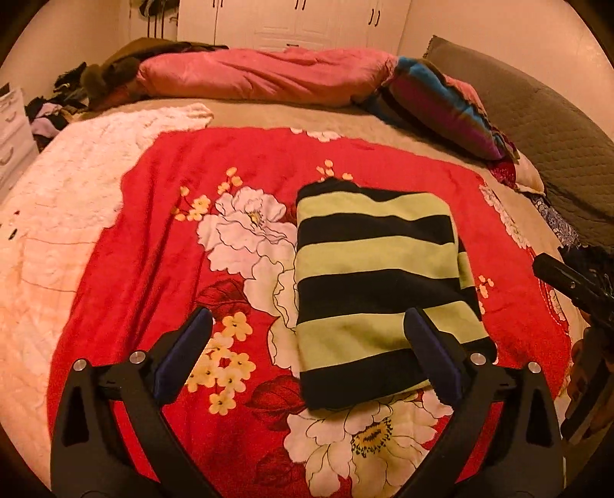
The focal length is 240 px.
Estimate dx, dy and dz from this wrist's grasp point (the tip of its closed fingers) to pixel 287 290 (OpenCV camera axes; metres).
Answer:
(-0.021, 0.015, 0.122)

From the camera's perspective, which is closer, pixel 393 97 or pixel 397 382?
pixel 397 382

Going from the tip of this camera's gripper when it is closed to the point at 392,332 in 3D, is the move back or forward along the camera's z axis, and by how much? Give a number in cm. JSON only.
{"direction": "forward", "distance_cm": 5.0}

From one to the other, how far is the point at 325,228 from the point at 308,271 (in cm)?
5.5

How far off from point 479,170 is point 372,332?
797 millimetres

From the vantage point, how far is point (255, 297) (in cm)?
23.8

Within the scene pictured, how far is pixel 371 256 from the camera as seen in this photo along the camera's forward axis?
21.5cm

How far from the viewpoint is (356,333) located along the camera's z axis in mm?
182

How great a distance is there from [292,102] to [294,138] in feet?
1.034

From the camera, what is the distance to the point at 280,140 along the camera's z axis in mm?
436

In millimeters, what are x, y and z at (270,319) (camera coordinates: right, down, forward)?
(-37, 75, 227)

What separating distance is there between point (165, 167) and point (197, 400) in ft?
1.103

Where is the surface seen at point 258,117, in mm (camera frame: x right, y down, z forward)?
(-130, -340, 557)

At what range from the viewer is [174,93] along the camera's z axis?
1.982 feet

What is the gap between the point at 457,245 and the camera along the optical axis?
23.4cm

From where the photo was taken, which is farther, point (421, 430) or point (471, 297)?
point (471, 297)

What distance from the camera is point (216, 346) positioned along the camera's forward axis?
0.195 m

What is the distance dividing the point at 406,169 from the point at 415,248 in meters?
0.317

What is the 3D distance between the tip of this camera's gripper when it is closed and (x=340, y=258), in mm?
96

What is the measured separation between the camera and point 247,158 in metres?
0.380

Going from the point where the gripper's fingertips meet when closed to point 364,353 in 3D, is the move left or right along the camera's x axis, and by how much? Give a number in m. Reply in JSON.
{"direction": "right", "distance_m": 0.048}

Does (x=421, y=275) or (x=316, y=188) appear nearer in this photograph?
(x=421, y=275)

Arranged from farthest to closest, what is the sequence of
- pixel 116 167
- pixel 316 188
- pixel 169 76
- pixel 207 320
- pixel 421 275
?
pixel 169 76
pixel 116 167
pixel 316 188
pixel 421 275
pixel 207 320

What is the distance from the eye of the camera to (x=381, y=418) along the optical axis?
167 millimetres

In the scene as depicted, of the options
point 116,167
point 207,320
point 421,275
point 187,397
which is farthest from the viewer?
point 116,167

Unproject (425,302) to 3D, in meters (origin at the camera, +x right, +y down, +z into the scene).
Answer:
(0.106, 0.053, 0.189)

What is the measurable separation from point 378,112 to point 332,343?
2.649 ft
